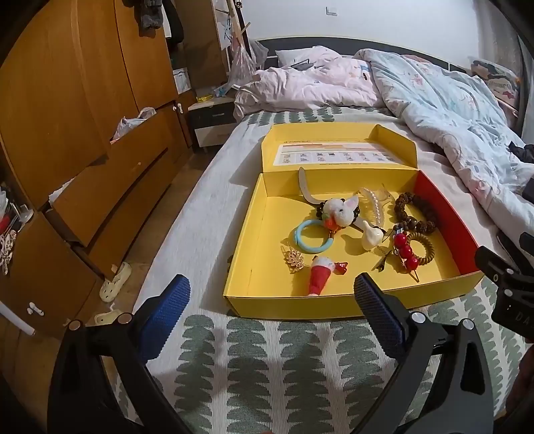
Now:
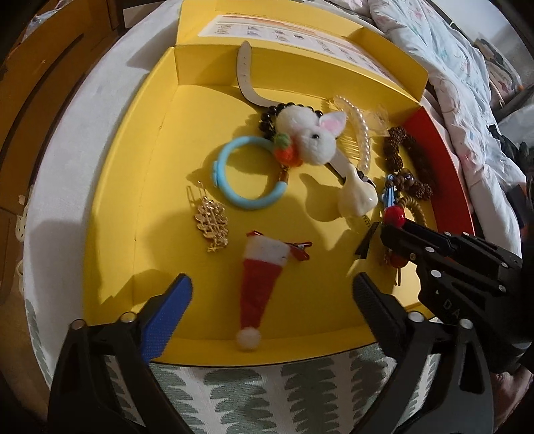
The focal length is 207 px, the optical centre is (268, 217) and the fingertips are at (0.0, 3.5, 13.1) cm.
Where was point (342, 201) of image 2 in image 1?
[363, 241]
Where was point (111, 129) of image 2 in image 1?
[232, 219]
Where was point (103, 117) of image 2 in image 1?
[224, 212]
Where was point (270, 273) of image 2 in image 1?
[324, 271]
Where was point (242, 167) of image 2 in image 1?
[309, 235]
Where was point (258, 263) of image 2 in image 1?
[317, 267]
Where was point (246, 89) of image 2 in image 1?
[307, 196]
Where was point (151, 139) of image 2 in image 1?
[258, 225]
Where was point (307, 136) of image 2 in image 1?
[337, 211]
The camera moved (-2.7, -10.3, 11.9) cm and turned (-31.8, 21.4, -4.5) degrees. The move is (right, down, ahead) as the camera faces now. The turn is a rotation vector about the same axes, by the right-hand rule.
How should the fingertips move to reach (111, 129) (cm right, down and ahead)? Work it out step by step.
In image 1: (232, 219)
Lens distortion: too large to triangulate
Depth by eye ≈ 14.4 cm
Right of the camera ≈ -15.2 cm
Down from the camera ≈ -8.5 cm
From the fingertips = (right, down, depth) - fingertips = (-15.2, -8.5, 14.4) - (0.0, 3.5, 13.1) = (-15.2, -12.0, 1.3) cm
Between the fingers? no
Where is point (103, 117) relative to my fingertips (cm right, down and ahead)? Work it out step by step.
In image 1: (224, 212)
Lens distortion: too large to triangulate
Depth by eye ≈ 14.6 cm
Right of the camera ≈ -17.4 cm
Down from the camera ≈ -10.6 cm
From the fingertips = (right, down, depth) - fingertips = (-17.4, -10.6, 14.6) - (0.0, 3.5, 13.1) = (-17.4, -14.1, 1.5) cm
Between the fingers? no
